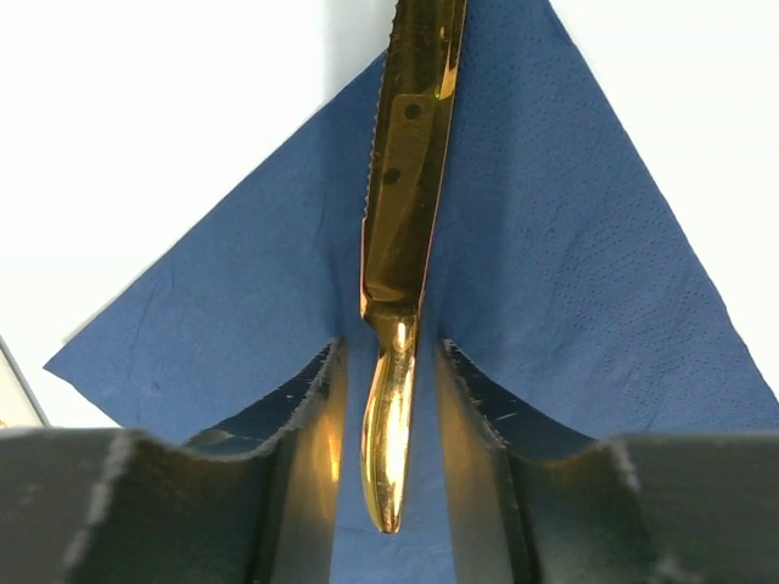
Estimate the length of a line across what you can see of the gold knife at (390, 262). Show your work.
True size ~ 1.8 cm
Endpoints: (360, 258), (428, 267)
Size in pixels = sqrt((428 - 360)**2 + (267 - 258)**2) = 69 px
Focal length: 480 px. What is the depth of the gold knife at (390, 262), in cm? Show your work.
Depth = focal length * true size / size in pixels = 480 * 1.8 / 69 = 12.5 cm
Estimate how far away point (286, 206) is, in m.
0.14
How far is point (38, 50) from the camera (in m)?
0.12
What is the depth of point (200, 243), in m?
0.15
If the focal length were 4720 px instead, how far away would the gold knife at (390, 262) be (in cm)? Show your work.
Depth = focal length * true size / size in pixels = 4720 * 1.8 / 69 = 123.1 cm
